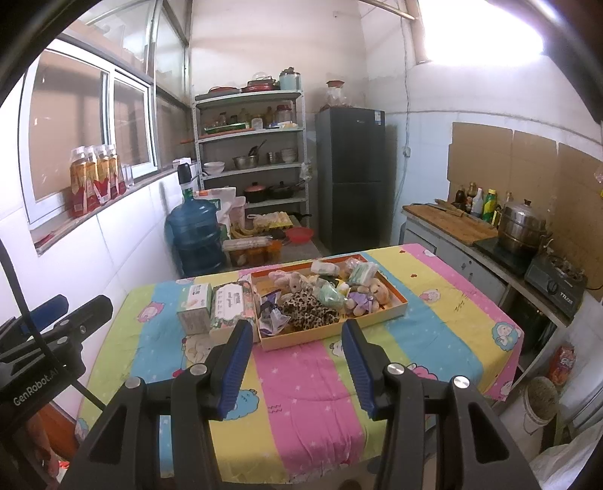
Give the depth of point <284, 166> relative to the camera. A rough figure will do. -> 2.0 m.
Camera-to-point <466, 118> range? A rough figure will do. -> 1.1 m.
I need to know if point <327, 160> is closer than 4 m to the camera. Answer yes or no. -> Yes.
What's the depth of point <416, 318> in this frame? A rough figure will do. -> 0.4 m.
Work out which of point <426, 125> and point <213, 119> is closer to the camera. -> Point <426, 125>.
